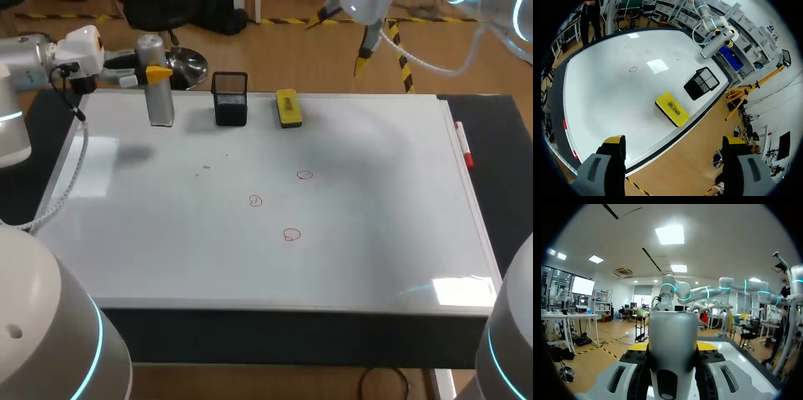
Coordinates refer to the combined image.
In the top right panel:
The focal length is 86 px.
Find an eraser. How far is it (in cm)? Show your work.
Position in the image: (672, 109)
Edge pixels: (660, 96), (685, 123)
Size in the image = √((685 - 660)² + (123 - 96)²) = 37 px
Physical size ≈ 11.1 cm
Depth = focal length · physical size / size in the image = 86 · 11.1 / 37 = 25.8 cm
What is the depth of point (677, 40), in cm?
47.0
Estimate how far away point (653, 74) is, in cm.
30.3
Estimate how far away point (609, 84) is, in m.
0.226
